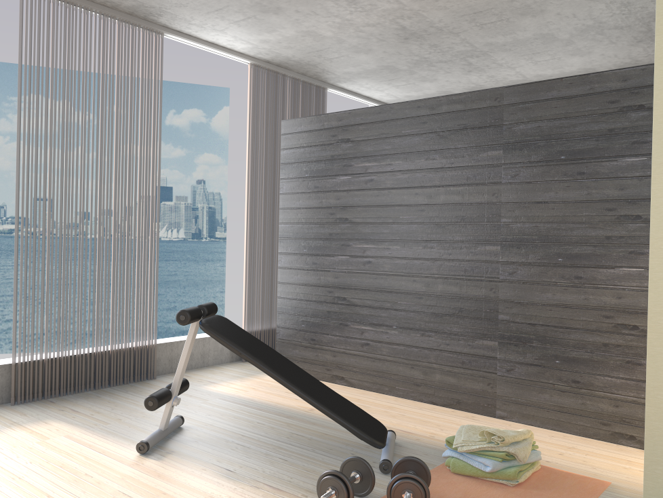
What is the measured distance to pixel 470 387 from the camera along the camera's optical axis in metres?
4.01

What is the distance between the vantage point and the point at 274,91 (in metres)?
5.73

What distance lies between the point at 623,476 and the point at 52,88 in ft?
13.5

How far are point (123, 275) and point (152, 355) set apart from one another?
69cm

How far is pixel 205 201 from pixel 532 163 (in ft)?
103

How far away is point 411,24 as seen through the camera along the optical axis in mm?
4528

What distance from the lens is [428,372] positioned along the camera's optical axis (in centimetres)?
422

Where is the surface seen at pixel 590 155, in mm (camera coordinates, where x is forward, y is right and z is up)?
(3545, 1521, 548)

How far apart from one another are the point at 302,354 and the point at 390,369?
0.86m

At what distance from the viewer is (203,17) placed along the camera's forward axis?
446cm

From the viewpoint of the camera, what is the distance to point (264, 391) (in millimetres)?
4432

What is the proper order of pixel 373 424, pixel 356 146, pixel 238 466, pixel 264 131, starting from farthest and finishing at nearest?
pixel 264 131 → pixel 356 146 → pixel 373 424 → pixel 238 466

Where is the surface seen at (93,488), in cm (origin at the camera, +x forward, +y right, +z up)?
(266, -105, -106)

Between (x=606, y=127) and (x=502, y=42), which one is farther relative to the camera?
(x=502, y=42)

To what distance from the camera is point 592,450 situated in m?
3.34

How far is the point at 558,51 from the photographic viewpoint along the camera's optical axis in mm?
5084

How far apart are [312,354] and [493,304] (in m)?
1.62

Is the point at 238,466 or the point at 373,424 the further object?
the point at 373,424

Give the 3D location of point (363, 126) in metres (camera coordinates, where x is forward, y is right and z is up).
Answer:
(4.58, 0.24, 0.93)

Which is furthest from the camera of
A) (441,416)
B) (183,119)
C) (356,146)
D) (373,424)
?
(183,119)

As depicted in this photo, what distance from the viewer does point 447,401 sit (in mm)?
4121

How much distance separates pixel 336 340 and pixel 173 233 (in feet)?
98.0

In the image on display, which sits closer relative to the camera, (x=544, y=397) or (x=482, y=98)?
(x=544, y=397)
